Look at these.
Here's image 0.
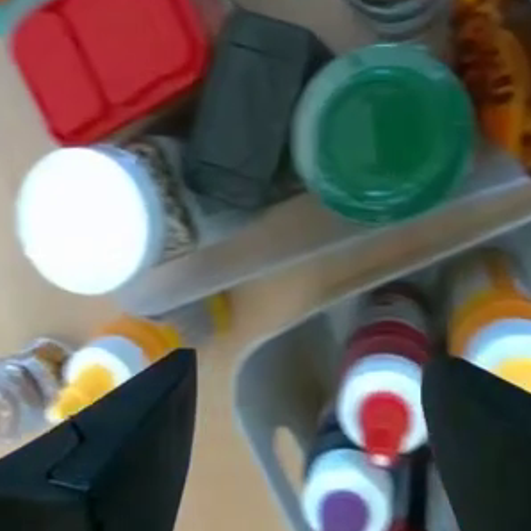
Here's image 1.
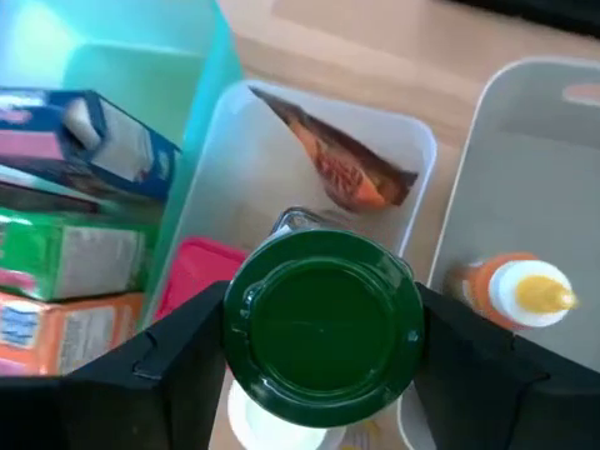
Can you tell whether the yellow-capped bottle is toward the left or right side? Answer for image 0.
Left.
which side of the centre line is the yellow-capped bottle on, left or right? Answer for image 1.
Right.
